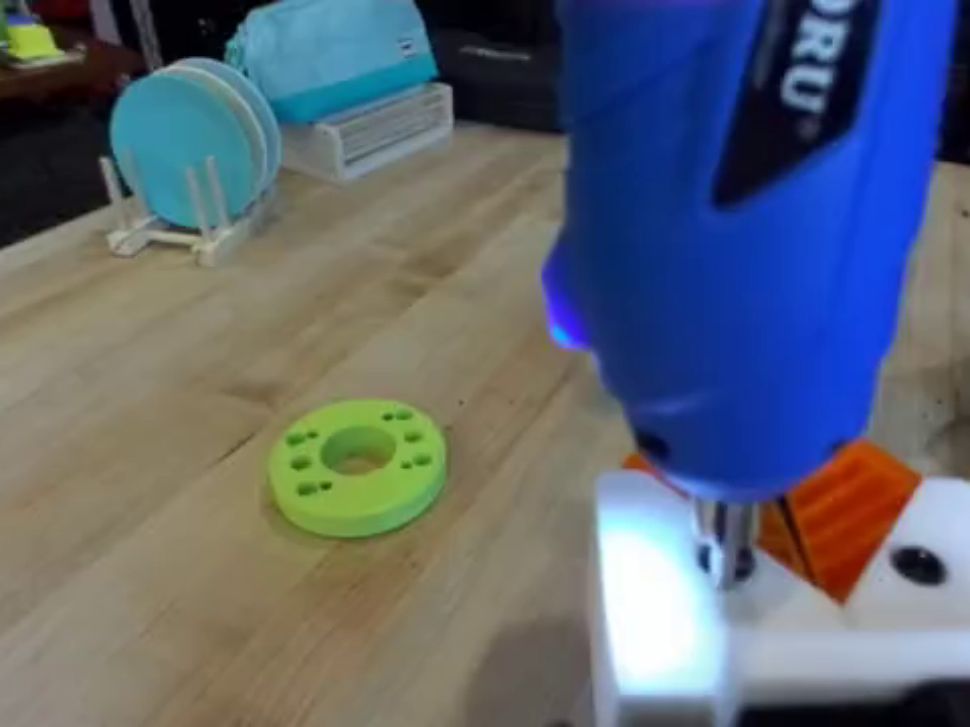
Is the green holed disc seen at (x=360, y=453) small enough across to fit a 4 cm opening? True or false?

false

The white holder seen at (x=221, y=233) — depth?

The depth is 0.587 m.

